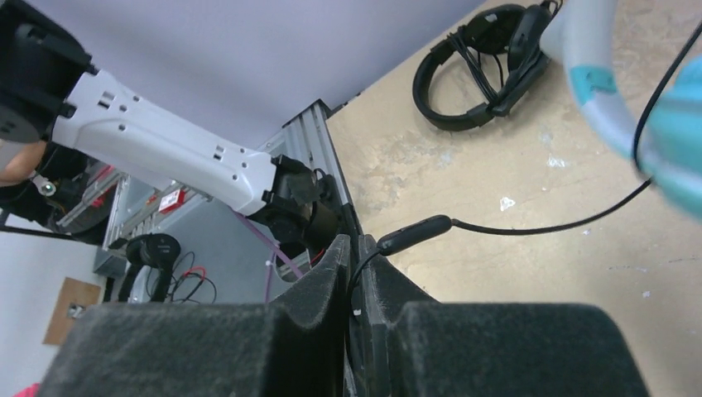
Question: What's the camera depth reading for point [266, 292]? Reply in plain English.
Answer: Along the camera's viewing axis, point [266, 292] is 54.6 centimetres out.

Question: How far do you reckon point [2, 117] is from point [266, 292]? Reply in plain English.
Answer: The estimated distance from point [266, 292] to point [2, 117] is 36.4 centimetres.

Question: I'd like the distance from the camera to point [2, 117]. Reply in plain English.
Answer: Point [2, 117] is at a depth of 27.2 centimetres.

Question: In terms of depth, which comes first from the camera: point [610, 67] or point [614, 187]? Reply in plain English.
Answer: When point [610, 67] and point [614, 187] are compared by distance to the camera, the closer is point [610, 67].

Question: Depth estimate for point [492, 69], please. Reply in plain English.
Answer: The camera sees point [492, 69] at a depth of 50.6 centimetres.

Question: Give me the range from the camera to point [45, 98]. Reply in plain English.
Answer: Point [45, 98] is at a depth of 27.9 centimetres.

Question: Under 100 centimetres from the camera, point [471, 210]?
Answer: yes

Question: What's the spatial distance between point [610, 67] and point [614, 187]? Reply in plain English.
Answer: A straight line from point [610, 67] to point [614, 187] would be 21.7 centimetres long.

